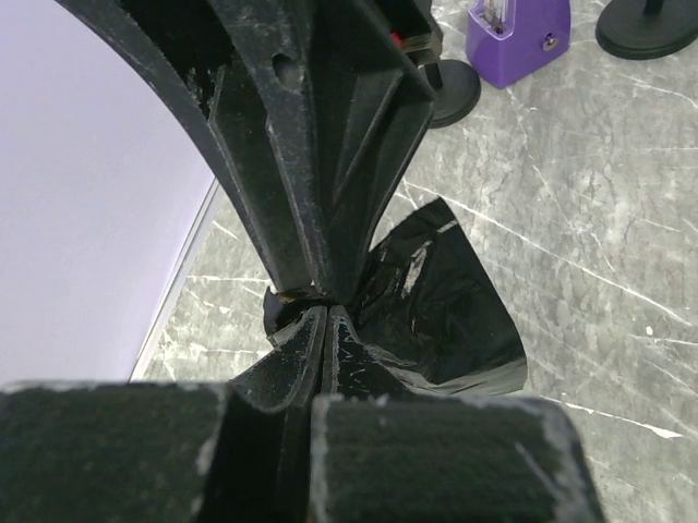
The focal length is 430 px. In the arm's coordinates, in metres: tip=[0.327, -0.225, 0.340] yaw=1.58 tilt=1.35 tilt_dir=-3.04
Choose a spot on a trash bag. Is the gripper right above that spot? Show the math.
Trash bag: at (428, 311)
Spot straight below the gripper: (472, 417)
Gap right in the picture ≈ 0.025 m, after correcting for the viewing angle (in raw pixels, the point is left of the landing spot)
Gap up in the picture ≈ 0.012 m
Picture right, in the arm's axes = (cos(yaw), sin(yaw)) = (cos(1.58), sin(1.58)) = (-0.009, 1.000)
Picture up, in the arm's axes = (-sin(yaw), cos(yaw)) = (-1.000, -0.009)
Move = gap right * picture right + gap up * picture up = 0.025 * (-0.009, 1.000) + 0.012 * (-1.000, -0.009) = (-0.012, 0.025) m
Goal = tip + move = (0.327, -0.225) + (-0.012, 0.025) = (0.315, -0.200) m
Length of the move = sqrt((-0.012)^2 + 0.025^2) = 0.028 m
Lined up (within 0.02 m)? 0.028 >= 0.02, so no
